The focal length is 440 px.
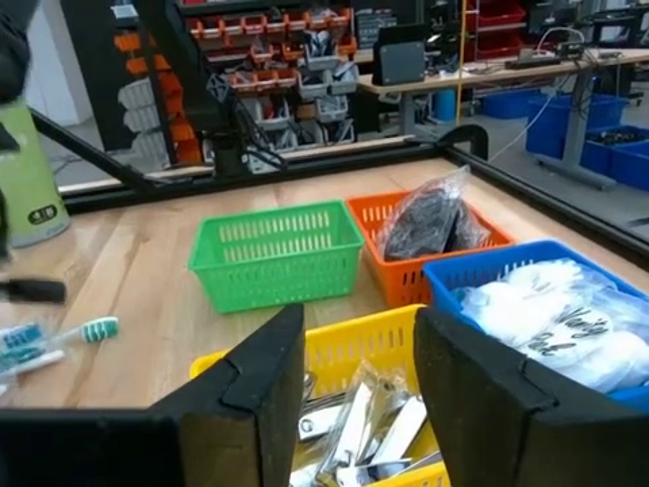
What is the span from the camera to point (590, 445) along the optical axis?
1.87 inches

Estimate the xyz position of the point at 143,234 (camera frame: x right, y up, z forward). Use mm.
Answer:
(-244, 12, 585)

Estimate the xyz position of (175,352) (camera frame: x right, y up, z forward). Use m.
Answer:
(-0.124, -0.090, 0.358)

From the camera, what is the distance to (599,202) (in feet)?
9.345

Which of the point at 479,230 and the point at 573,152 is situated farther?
the point at 573,152

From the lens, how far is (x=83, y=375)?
1.122ft

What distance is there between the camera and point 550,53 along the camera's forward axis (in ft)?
9.294

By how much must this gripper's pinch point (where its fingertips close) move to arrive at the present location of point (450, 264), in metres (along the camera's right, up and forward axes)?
(0.088, 0.003, 0.225)

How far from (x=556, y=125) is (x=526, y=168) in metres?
0.393

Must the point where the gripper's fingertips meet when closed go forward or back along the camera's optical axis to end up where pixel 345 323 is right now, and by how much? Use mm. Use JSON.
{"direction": "forward", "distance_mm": 167}

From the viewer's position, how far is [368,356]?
0.285 m

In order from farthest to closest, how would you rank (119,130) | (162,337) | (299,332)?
1. (119,130)
2. (162,337)
3. (299,332)

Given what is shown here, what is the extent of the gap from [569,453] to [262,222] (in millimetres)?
435

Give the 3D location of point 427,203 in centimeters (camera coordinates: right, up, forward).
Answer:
(9.1, 3.5, 39.1)

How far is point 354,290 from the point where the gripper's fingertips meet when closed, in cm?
31.0

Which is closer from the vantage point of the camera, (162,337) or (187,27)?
(162,337)

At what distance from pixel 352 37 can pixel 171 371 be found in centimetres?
237.4

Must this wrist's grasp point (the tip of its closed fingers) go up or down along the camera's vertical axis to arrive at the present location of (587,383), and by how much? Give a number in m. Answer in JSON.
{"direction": "down", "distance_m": 0.052}

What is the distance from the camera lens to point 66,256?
54.9 centimetres

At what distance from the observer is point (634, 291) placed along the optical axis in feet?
0.904

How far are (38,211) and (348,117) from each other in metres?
2.064

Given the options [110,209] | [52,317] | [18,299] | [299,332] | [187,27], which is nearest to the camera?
[299,332]

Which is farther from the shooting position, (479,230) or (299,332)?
(479,230)

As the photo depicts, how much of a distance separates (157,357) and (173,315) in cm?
5.9

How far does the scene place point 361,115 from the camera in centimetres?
297.0

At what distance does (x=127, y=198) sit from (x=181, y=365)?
0.444 m

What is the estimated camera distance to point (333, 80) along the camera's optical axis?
2379 mm
